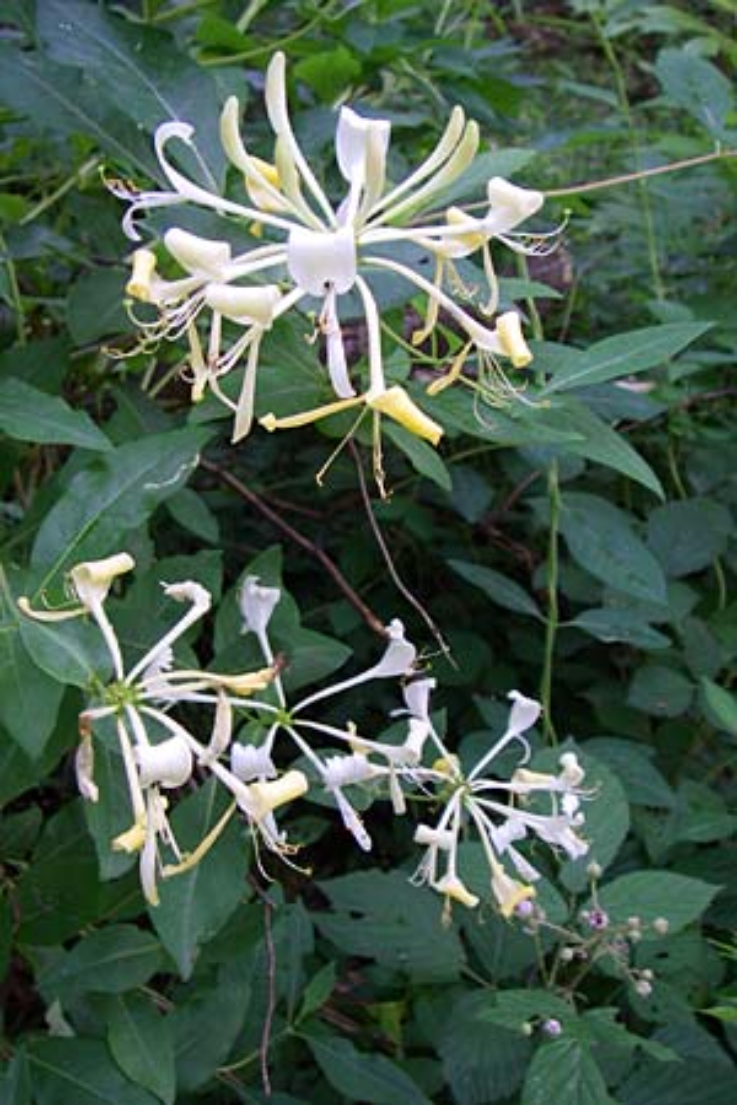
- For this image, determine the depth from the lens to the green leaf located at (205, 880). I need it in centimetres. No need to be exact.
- I'd estimate 52cm.
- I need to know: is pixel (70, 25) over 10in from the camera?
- Yes.
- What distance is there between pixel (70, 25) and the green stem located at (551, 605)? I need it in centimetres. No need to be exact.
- Looks like 22cm.
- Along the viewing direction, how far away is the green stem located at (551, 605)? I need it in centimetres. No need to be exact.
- Depth: 68cm.
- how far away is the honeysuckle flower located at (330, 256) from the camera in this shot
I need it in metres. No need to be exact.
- Close to 0.43m.
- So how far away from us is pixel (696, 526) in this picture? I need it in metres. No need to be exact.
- Depth: 0.73m.
